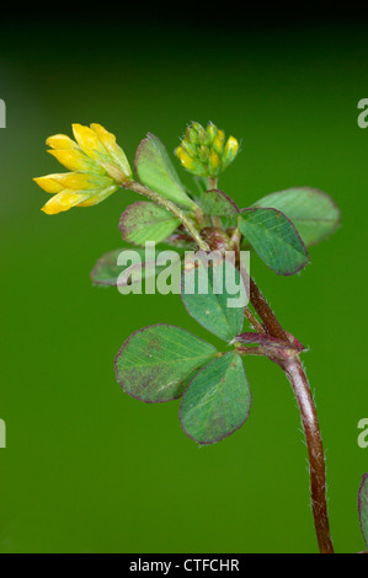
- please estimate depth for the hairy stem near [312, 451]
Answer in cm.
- 6.5 cm
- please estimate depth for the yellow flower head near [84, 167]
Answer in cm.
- 6.9 cm
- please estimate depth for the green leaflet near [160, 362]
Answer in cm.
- 6.9 cm
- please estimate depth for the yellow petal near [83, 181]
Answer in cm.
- 6.9 cm
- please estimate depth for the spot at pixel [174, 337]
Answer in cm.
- 6.9 cm
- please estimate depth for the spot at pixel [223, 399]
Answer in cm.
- 6.6 cm
